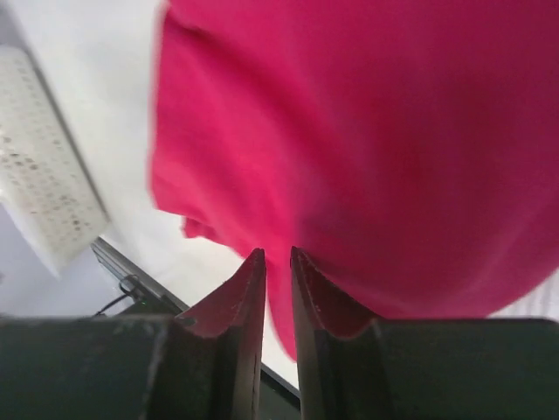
From the look of it, the point at 209,208 is 0.19 meters from the camera.
In camera coordinates, the point at 45,55 has a depth of 0.40 meters.
The point at 104,49 is at a depth of 0.29 meters.
Between the point at 328,80 and the point at 145,104, the lens is nearest to the point at 328,80.
